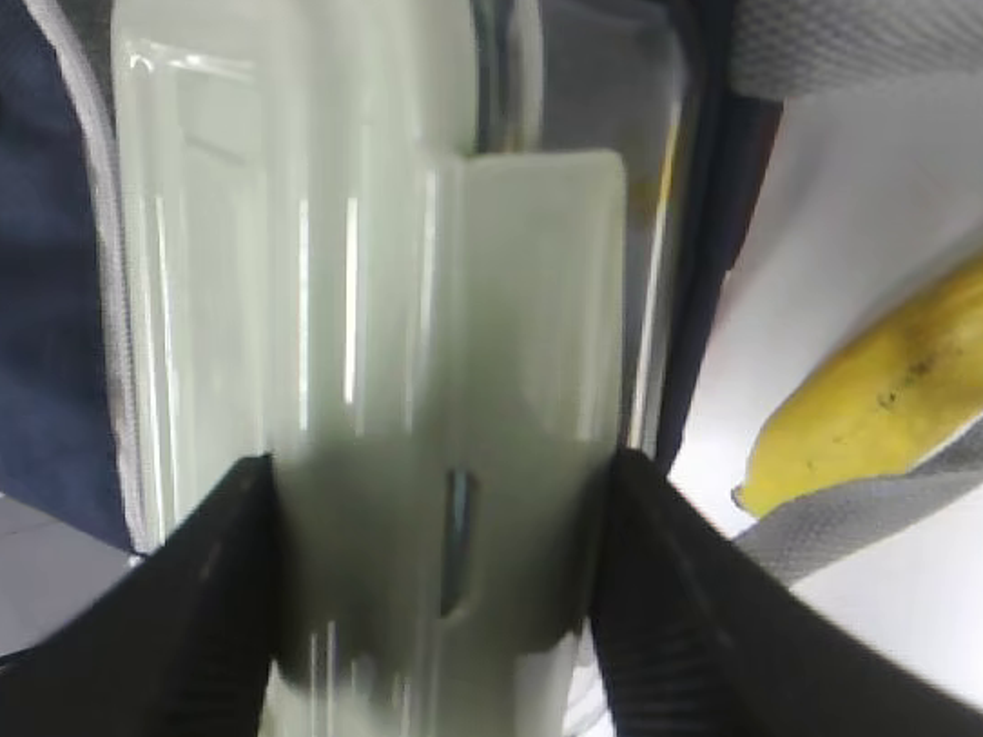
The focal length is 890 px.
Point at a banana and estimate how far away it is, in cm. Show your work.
Position in the image: (934, 365)
Edges: (856, 338), (938, 446)
Apparent size = √((938 - 856)² + (446 - 338)²) = 136 px
Physical size ≈ 3.7 cm
Depth = focal length × physical size / apparent size = 890 × 3.7 / 136 = 24.2 cm
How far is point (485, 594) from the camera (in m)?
0.09
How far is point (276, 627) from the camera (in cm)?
10.5
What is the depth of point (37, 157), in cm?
21.9
